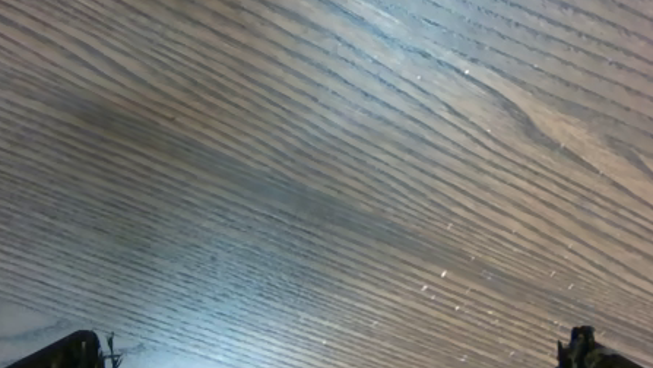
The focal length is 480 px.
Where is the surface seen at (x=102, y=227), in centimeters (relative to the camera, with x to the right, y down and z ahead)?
(-8.7, 1.7, 18.6)

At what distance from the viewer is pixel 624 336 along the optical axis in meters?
0.233

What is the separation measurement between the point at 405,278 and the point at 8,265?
0.527 ft

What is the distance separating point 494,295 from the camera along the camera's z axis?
0.217m

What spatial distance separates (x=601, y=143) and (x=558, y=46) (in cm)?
4.8

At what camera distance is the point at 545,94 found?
19.2 centimetres

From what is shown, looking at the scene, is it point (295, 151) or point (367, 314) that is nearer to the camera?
point (295, 151)

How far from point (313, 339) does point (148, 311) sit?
0.072 metres

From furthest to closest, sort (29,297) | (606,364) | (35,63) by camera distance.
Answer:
(29,297) > (35,63) > (606,364)

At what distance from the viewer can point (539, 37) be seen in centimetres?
18.5

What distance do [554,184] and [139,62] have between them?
0.574ft

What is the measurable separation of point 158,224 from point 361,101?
0.305ft

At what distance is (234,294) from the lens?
0.659 ft

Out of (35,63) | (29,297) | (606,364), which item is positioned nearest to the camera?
(606,364)

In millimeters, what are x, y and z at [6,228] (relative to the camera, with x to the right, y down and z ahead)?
(-121, 17, 182)

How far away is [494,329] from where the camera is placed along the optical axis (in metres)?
0.222

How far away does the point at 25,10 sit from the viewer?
16.2 centimetres

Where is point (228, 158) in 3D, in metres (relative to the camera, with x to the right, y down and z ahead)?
(-0.038, -0.010, 0.184)

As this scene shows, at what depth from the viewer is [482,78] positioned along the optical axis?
18.7 centimetres

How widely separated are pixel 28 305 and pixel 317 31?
0.517 feet

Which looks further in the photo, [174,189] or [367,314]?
[367,314]

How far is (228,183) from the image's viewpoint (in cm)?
18.7
